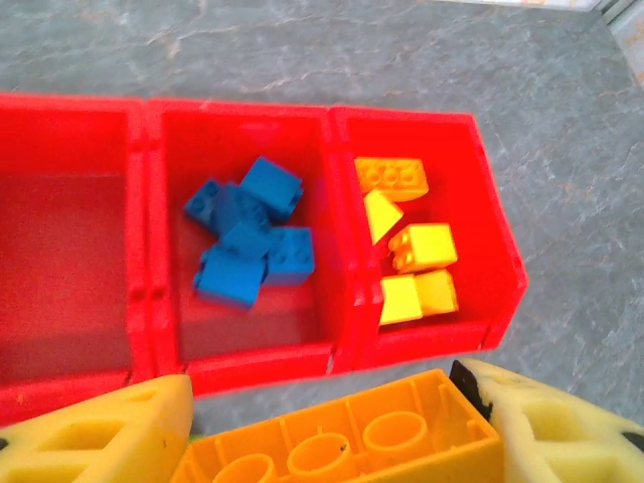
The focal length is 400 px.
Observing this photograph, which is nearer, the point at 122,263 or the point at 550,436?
the point at 550,436

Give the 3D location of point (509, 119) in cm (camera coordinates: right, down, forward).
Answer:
(21.4, -13.7, 43.8)

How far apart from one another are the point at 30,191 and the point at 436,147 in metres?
0.308

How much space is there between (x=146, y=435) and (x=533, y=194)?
435 millimetres

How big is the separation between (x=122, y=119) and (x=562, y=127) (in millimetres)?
464

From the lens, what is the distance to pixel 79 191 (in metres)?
0.286

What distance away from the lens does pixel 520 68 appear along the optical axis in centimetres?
47.4

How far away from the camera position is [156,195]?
22.2 cm

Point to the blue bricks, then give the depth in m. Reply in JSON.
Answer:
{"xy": [247, 242], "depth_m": 0.252}

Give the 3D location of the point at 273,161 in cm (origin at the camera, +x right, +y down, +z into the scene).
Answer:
(-3.3, -6.2, 30.1)

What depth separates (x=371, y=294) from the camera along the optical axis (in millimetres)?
235

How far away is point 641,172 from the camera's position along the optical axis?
18.43 inches

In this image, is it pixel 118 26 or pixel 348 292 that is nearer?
pixel 348 292

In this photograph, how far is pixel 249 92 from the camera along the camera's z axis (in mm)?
358

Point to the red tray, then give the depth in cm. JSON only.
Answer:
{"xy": [252, 364], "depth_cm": 23.7}

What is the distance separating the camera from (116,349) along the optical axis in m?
0.260

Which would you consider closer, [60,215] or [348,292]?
[348,292]

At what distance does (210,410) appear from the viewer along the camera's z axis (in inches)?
10.42

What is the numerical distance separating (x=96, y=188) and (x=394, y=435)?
28.7 centimetres
